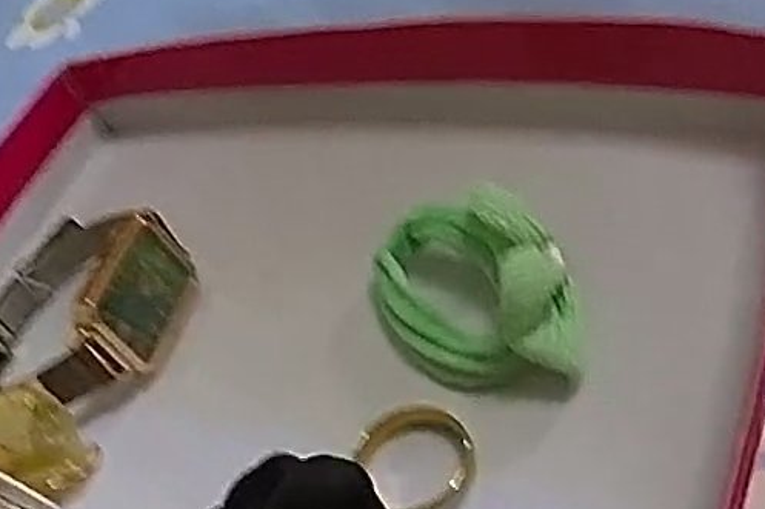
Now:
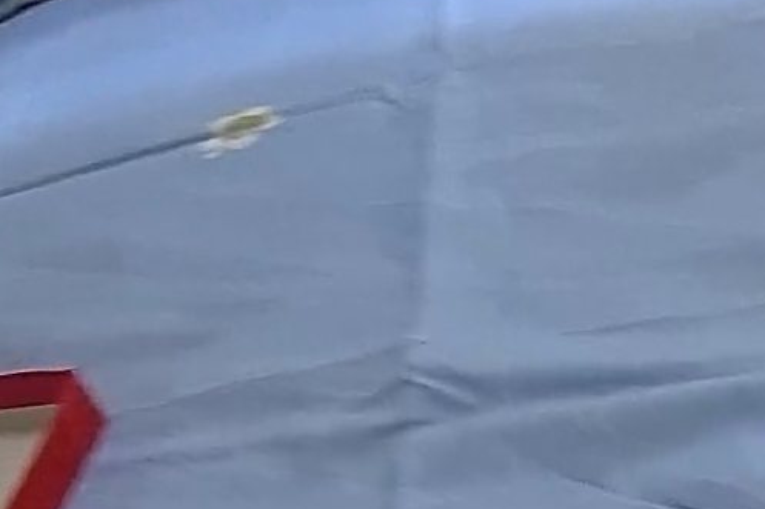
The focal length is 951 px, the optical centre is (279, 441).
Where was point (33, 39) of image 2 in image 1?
out of view
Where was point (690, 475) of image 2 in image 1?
out of view
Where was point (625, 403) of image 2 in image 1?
out of view
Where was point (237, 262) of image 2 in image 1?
out of view
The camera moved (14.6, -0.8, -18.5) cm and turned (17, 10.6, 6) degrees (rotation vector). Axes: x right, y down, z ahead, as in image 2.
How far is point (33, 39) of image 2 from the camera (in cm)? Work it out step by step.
Match in image 1: out of view, so can't triangulate
Estimated depth ≈ 81.3 cm
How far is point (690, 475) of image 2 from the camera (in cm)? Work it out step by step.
Match in image 1: out of view, so can't triangulate
Estimated depth ≈ 26.1 cm
